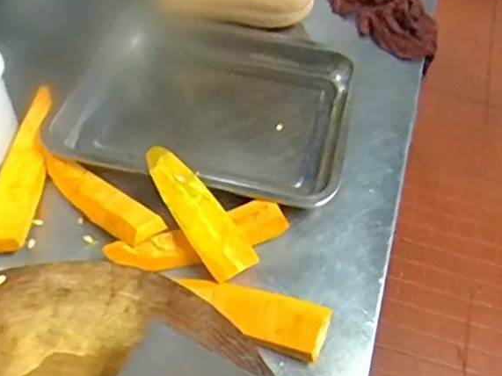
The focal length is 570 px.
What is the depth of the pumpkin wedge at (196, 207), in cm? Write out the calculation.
Edge pixels: (150, 148), (241, 273)
Actual size: about 16.2 cm
Apparent size = sqrt((241 - 150)^2 + (273 - 148)^2) = 155 px
Depth = focal length * actual size / apparent size = 570 * 16.2 / 155 = 59.6 cm
